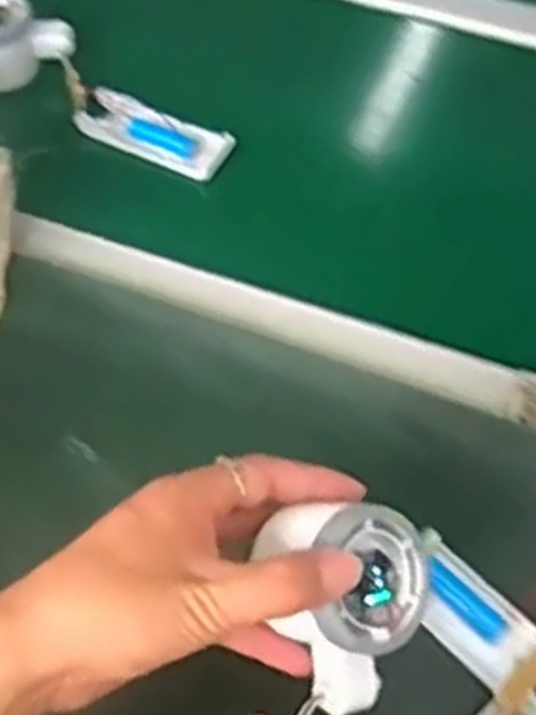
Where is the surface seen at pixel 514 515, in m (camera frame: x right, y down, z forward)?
(0.140, 0.090, 0.624)

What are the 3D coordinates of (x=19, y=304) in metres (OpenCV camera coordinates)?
(-0.151, -0.032, 0.635)

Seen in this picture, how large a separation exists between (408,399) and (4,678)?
1.004 feet

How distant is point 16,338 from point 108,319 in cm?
5.6

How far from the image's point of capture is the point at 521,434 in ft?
2.034

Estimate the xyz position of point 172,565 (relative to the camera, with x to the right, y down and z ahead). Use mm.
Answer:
(-36, 77, 394)

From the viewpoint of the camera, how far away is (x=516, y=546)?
62.5 centimetres

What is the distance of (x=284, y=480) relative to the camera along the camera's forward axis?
454 mm

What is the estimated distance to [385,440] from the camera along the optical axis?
2.018ft

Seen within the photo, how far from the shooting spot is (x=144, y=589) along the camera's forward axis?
387mm

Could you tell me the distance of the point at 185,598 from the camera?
0.390 m

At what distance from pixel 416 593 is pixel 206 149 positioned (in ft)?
1.292

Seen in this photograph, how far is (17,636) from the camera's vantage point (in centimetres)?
37.5

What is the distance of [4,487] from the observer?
1.878 feet

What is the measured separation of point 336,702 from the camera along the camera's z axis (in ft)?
1.434
